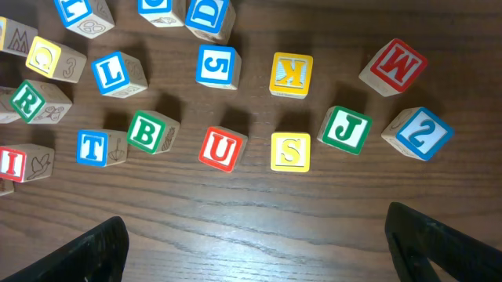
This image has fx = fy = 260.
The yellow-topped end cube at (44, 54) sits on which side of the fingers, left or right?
left
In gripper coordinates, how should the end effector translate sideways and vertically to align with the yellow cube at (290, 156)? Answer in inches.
right: 1 inch, then down: 1 inch
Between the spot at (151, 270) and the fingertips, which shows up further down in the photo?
the spot at (151, 270)
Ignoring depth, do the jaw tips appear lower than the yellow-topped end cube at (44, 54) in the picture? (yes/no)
yes
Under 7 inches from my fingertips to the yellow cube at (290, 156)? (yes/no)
yes
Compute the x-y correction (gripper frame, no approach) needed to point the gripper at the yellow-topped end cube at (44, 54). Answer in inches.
left: 7 inches, then up: 2 inches
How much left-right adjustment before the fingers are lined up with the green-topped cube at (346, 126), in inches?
right: 3 inches
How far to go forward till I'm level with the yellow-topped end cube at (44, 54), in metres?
around 0.16 metres
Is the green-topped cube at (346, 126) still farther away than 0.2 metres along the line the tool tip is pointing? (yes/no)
no
